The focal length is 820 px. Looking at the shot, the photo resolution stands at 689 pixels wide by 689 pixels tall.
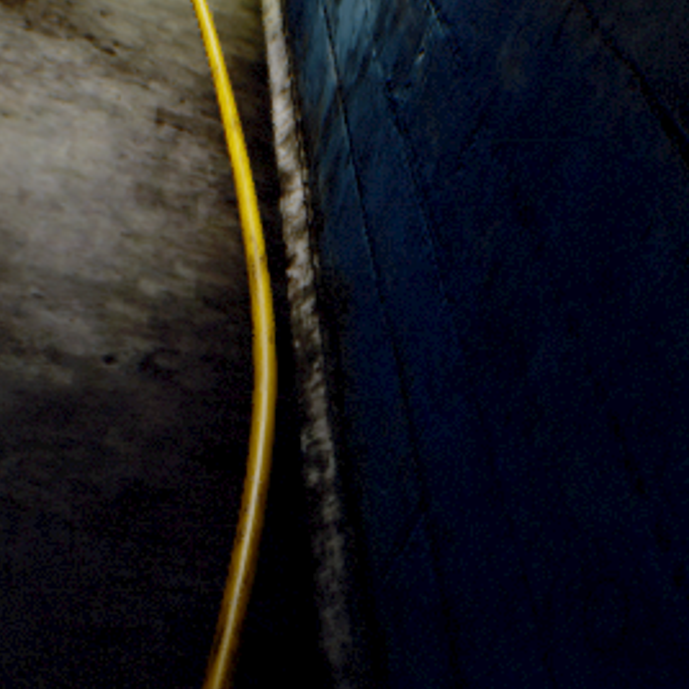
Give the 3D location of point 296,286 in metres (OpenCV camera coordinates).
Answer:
(-0.18, -0.20, 3.47)

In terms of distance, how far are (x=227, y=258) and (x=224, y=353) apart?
614 millimetres

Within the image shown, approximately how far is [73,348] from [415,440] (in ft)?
4.50

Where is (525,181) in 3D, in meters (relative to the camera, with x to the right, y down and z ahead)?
(0.38, -0.32, 1.76)

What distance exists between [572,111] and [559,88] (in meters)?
0.09

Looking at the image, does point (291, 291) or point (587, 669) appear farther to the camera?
point (291, 291)

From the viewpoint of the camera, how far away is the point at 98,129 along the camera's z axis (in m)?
4.05

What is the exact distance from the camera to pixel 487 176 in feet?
6.44

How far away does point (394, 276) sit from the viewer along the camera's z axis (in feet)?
8.14

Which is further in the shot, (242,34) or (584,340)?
(242,34)

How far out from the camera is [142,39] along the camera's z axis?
4939mm

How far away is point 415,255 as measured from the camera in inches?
92.0

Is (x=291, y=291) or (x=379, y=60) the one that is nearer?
(x=379, y=60)

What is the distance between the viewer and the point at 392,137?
2778 millimetres

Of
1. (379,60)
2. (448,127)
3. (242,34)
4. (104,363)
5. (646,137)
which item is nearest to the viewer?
(646,137)

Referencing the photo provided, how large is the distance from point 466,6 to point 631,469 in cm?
154

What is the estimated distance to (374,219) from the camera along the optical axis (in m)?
2.80

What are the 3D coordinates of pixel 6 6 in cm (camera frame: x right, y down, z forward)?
(-165, -160, 468)

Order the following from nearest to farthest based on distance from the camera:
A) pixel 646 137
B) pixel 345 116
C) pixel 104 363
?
1. pixel 646 137
2. pixel 104 363
3. pixel 345 116

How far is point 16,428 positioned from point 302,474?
87cm

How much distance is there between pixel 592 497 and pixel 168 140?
336 cm

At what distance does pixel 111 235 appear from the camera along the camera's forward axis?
346 centimetres

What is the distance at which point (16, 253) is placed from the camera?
318 cm
